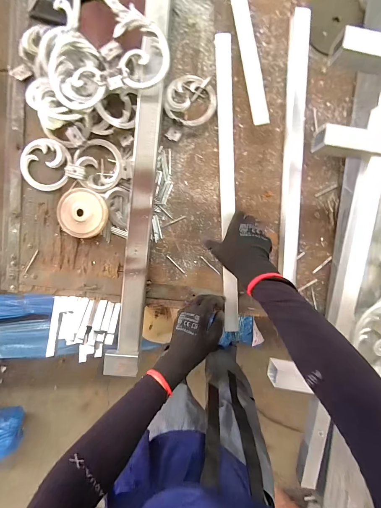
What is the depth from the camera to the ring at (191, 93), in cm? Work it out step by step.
Edge pixels: (164, 101), (216, 101)
Physical span across the view ≈ 10.2 cm
Span in the image = 216 − 164 = 52 px
Focal length ≈ 260 px
Distance = focal length × physical span ÷ span in the image = 260 × 10.2 ÷ 52 = 51.0 cm
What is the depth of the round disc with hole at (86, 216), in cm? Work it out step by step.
Edge pixels: (56, 213), (108, 213)
Physical span across the view ≈ 10.4 cm
Span in the image = 108 − 56 = 52 px
Distance = focal length × physical span ÷ span in the image = 260 × 10.4 ÷ 52 = 52.0 cm
